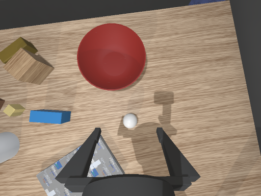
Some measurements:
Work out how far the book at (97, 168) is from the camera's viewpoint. 26.5 cm
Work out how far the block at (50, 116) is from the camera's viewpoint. 24.5 cm
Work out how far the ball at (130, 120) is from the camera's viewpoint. 24.4 cm
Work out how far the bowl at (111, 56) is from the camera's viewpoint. 29.1 cm
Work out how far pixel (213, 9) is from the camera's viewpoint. 30.5 cm
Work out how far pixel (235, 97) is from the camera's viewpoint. 29.1 cm
